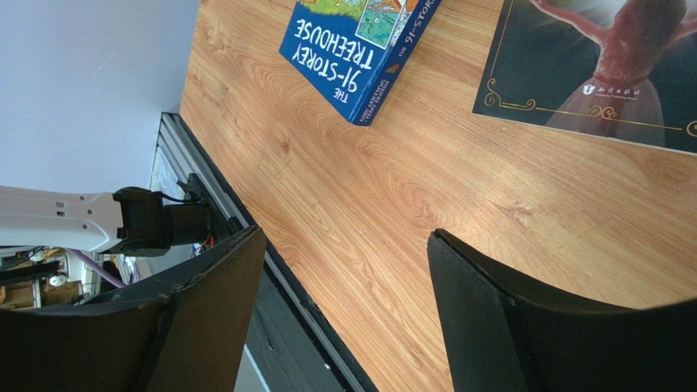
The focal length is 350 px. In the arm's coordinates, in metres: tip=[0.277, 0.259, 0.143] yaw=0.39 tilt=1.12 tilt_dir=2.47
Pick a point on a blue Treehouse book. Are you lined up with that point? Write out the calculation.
Blue Treehouse book: pixel (359, 50)
Spot straight below the gripper: (479, 221)
Offset right in the picture ≈ -0.084 m
Offset up in the picture ≈ 0.136 m
Picture right, in the arm's axes = (cos(yaw), sin(yaw)) = (cos(0.39), sin(0.39)) = (0.925, 0.380)
Picture up, in the arm's axes = (-sin(yaw), cos(yaw)) = (-0.380, 0.925)
Move = offset right × picture right + offset up × picture up = -0.084 × (0.925, 0.380) + 0.136 × (-0.380, 0.925) = (-0.129, 0.094) m
Goal = tip + move = (0.277, 0.259) + (-0.129, 0.094) = (0.148, 0.353) m
Distance to move = √((-0.129)² + 0.094²) = 0.160 m
Lined up (within 0.02 m)? 0.160 ≥ 0.02, so no
